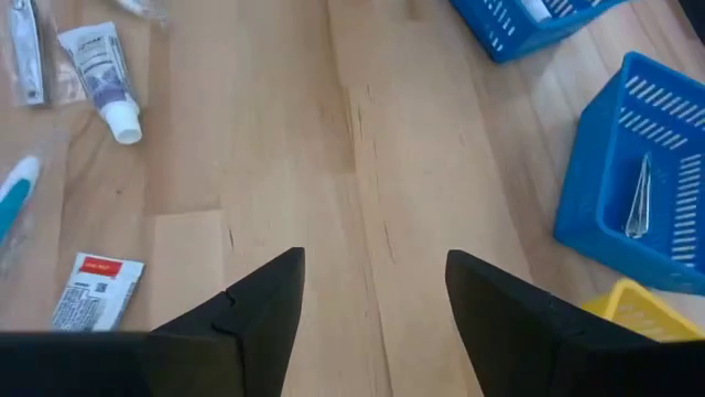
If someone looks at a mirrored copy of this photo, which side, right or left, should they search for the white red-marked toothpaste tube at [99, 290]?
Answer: right
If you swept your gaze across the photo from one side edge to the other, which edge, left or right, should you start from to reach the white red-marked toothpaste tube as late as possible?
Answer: right
